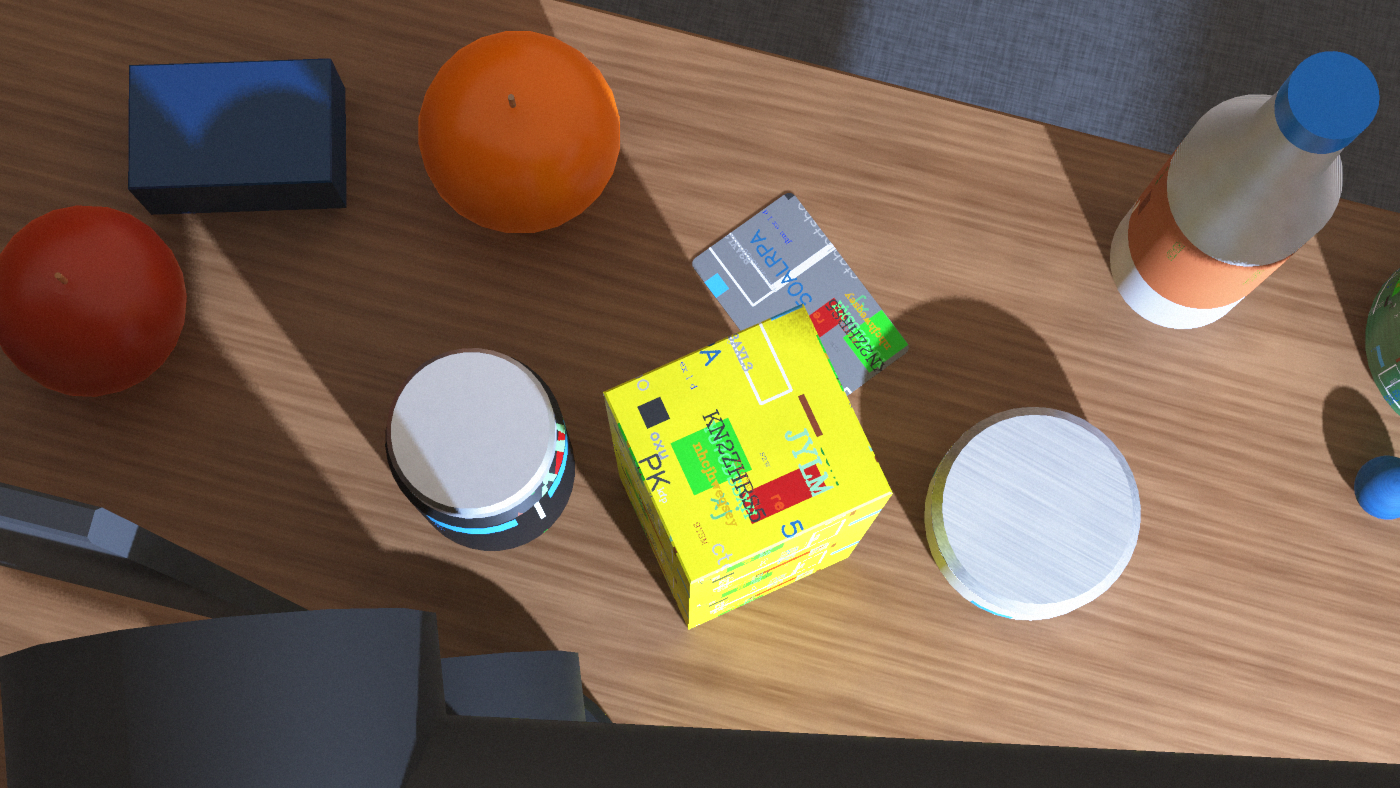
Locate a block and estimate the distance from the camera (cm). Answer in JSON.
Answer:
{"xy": [237, 136], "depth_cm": 92.6}

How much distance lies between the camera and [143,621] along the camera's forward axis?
93.3cm

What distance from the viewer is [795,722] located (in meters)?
0.928

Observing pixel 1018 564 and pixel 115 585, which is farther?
pixel 1018 564

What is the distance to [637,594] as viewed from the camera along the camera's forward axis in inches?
36.89

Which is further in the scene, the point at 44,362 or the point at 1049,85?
the point at 1049,85

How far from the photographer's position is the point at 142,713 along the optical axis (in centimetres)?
50.9

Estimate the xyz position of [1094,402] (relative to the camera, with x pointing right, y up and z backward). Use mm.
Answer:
(167, -4, -953)

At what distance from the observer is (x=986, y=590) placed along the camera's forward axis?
904mm

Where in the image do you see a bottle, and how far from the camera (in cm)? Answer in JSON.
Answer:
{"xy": [1242, 193], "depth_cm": 79.9}

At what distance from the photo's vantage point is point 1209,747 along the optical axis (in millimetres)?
928

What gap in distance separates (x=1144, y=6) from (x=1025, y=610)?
82.1 cm

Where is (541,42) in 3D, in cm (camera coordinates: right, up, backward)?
(-6.4, 14.2, -91.1)

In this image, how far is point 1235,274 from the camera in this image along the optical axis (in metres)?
0.858

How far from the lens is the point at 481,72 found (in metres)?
0.900

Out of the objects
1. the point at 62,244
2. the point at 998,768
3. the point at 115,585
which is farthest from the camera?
the point at 62,244

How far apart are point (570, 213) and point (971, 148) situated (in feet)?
0.591

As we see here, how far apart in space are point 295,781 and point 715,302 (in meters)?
0.475

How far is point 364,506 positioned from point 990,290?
28.0 cm
